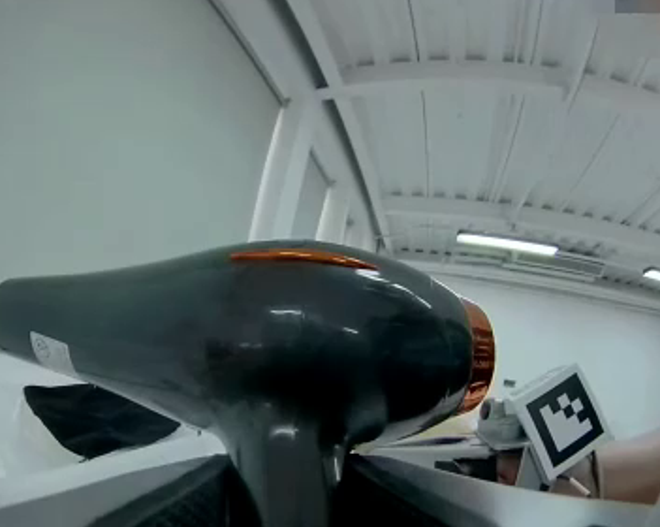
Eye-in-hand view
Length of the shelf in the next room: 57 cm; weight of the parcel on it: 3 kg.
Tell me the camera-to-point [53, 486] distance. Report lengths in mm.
About 168 millimetres from the camera.
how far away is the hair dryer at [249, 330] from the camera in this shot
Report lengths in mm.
It's roughly 82 millimetres from the lens.
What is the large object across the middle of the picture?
A hair dryer
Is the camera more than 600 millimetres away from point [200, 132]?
Yes
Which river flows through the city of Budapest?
The Danube
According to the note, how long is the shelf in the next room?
The shelf in the next room is 57 cm long.
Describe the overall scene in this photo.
A dark, glossy hair dryer with copper-orange accents is held up close to the camera, between the dark gripper fingers at the bottom. Behind it is a bright room with pale walls and a white beamed ceiling with lit strip lights. At the lower right there is a white block bearing a black-and-white square marker.
